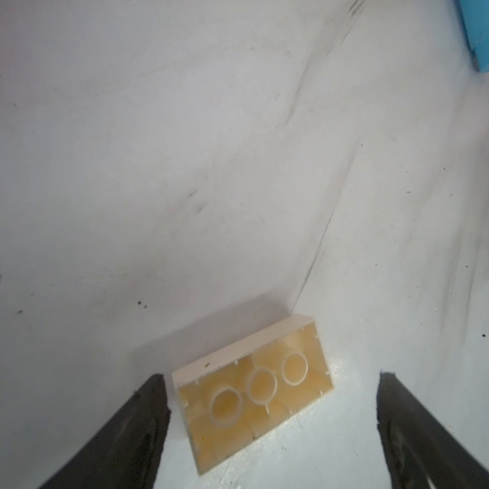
Before grasping, in my camera's picture, do I need to go up or down to point straight at the blue cylinder at (485, 4)?
A. down B. up

B

Measure the sideways offset of the blue cylinder at (485, 4) from the jaws.
A. 18 centimetres to the left B. 18 centimetres to the right

B

please estimate depth for the blue cylinder at (485, 4)
A. 16 centimetres B. 23 centimetres C. 10 centimetres D. 35 centimetres

B

